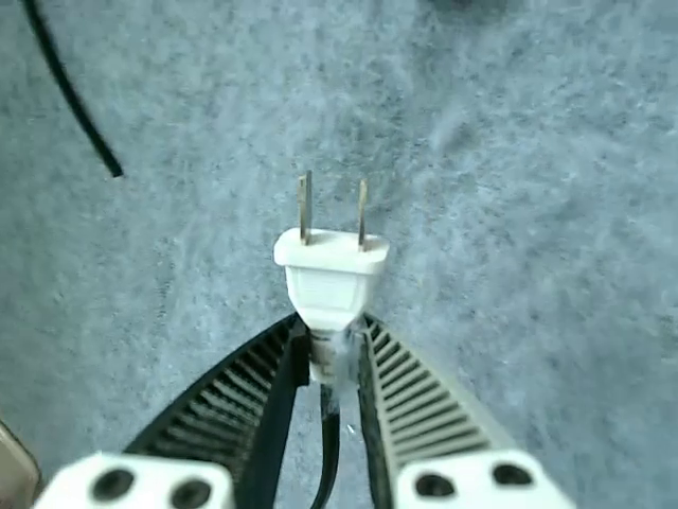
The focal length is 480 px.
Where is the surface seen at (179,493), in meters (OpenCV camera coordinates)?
(-0.024, 0.035, 0.071)

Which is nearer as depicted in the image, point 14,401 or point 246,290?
point 246,290

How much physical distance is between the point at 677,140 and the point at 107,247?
0.25 metres

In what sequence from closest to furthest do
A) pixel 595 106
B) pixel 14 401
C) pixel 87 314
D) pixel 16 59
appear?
pixel 595 106, pixel 16 59, pixel 87 314, pixel 14 401

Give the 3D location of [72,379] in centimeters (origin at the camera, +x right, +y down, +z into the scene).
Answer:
(-17.9, 8.3, 32.2)

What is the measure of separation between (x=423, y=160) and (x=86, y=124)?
0.562 ft

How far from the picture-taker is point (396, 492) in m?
0.07

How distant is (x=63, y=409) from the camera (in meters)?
0.34

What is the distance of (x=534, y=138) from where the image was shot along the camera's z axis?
136 mm

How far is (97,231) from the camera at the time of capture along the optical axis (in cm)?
25.5

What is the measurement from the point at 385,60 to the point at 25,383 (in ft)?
1.21

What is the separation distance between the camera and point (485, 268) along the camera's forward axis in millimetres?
154

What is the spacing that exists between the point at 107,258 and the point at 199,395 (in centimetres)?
19.1

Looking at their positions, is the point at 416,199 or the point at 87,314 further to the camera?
the point at 87,314

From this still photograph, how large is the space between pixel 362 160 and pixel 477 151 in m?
0.04

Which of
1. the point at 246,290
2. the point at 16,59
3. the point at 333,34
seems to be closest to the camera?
the point at 333,34

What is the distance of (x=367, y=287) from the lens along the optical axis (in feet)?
0.37

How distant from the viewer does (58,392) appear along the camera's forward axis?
340 mm

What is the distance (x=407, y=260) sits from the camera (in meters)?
0.17

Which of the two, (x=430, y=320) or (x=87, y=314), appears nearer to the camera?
(x=430, y=320)

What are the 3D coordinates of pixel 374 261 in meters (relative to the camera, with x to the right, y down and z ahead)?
(0.008, 0.001, 0.108)

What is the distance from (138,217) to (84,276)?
70mm

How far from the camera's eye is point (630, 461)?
0.15m
